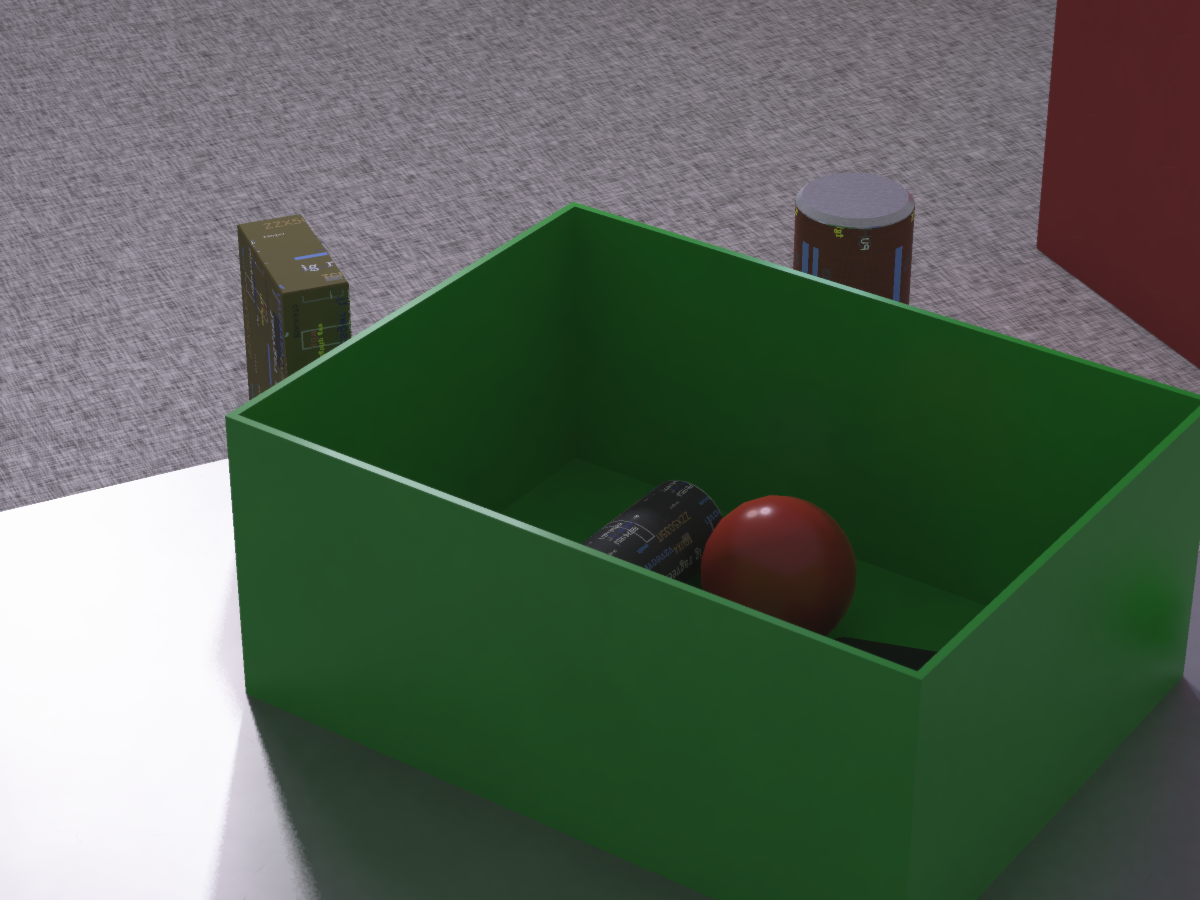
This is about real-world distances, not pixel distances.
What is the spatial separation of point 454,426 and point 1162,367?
2171mm

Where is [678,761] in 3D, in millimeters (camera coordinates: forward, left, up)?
(1397, -37, -147)

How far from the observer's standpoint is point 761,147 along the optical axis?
423.5cm

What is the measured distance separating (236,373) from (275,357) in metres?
2.03

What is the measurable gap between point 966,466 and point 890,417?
50 mm

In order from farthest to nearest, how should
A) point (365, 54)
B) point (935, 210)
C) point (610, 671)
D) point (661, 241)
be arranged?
point (365, 54) > point (935, 210) > point (661, 241) > point (610, 671)

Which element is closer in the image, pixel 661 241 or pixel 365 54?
pixel 661 241

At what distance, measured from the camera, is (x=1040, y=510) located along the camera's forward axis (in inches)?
62.44

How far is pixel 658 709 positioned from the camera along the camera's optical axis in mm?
1390

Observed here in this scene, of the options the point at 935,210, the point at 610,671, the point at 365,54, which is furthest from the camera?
the point at 365,54

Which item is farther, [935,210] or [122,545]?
[935,210]

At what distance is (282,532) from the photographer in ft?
4.91

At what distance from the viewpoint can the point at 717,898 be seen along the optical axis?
1.42 m

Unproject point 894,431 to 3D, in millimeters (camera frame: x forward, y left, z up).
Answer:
(1622, -161, 10)

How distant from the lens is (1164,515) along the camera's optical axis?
4.864 feet

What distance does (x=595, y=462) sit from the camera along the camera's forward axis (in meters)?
1.77

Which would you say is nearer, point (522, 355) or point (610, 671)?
point (610, 671)

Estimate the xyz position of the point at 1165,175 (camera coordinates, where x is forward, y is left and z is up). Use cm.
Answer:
(363.9, -69.5, 33.7)

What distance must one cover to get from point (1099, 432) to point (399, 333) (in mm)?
373

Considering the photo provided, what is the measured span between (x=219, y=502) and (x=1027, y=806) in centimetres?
54.1

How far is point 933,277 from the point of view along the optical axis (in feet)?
12.75

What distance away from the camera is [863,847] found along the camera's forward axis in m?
1.35

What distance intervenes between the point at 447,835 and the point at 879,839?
238mm
